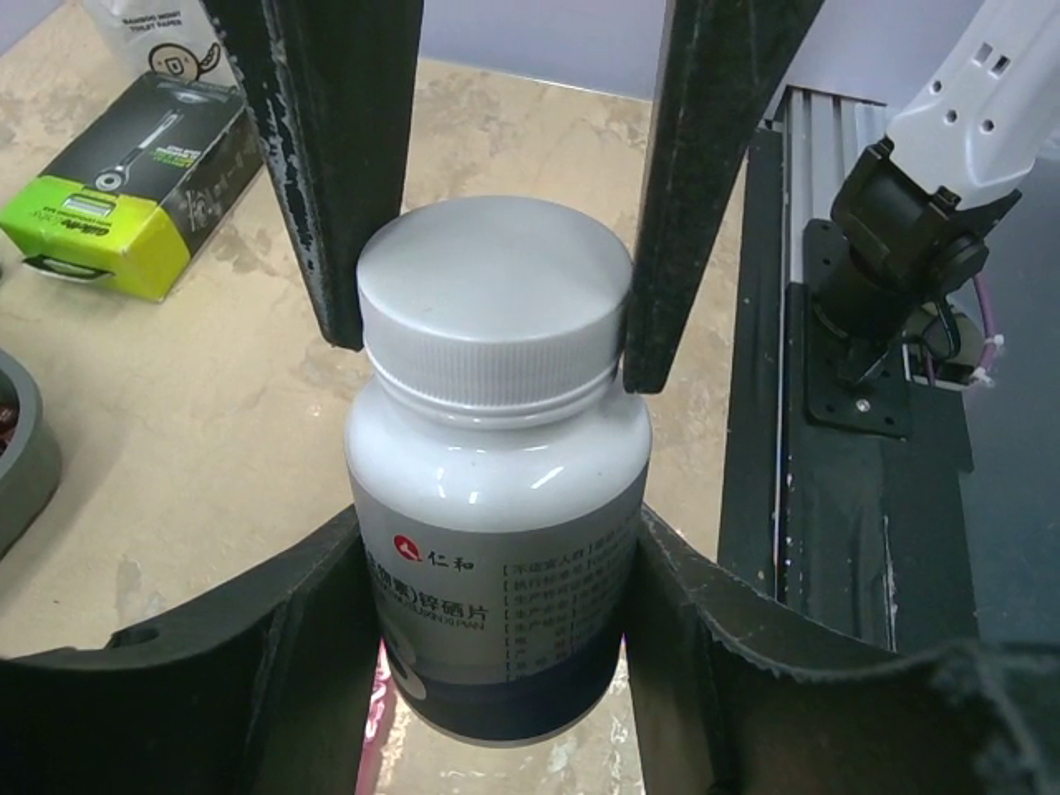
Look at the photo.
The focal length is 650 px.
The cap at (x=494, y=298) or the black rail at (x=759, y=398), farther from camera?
the black rail
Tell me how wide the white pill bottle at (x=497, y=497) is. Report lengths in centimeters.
Something like 4.6 centimeters.
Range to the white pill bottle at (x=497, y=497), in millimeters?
Estimated at 89 millimeters.
